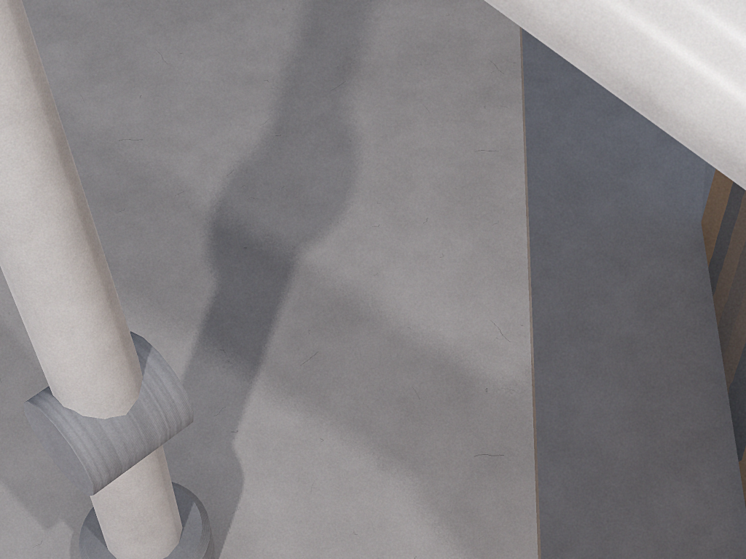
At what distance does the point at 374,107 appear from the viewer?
0.96 metres

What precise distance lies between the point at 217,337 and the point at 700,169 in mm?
1237

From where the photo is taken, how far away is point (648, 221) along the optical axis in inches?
71.79

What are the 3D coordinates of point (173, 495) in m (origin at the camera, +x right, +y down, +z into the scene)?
(-0.104, 0.112, 0.661)

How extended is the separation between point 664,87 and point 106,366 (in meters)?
0.34

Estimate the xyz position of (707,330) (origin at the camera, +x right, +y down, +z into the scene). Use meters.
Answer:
(0.444, 0.067, 1.695)

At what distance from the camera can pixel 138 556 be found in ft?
2.19

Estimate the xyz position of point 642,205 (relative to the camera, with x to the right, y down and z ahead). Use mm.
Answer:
(389, -107, 1844)

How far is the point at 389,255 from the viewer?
86.4cm

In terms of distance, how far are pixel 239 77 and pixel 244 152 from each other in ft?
0.28

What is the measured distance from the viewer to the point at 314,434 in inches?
30.32

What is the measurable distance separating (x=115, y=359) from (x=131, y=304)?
0.28 m

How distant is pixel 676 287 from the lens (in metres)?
1.74

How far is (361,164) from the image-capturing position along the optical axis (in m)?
0.92

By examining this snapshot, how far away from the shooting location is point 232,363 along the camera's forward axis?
2.643ft

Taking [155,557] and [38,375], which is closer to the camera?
[155,557]

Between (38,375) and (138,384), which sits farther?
(38,375)

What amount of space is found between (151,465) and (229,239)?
28.2cm

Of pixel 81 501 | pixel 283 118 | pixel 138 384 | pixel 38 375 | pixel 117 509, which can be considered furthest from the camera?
pixel 283 118

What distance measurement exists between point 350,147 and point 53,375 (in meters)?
0.42

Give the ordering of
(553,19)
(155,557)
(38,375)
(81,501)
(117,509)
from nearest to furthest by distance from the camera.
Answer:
(553,19)
(117,509)
(155,557)
(81,501)
(38,375)

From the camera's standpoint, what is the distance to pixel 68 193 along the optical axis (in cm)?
49.6

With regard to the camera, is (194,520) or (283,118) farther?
(283,118)
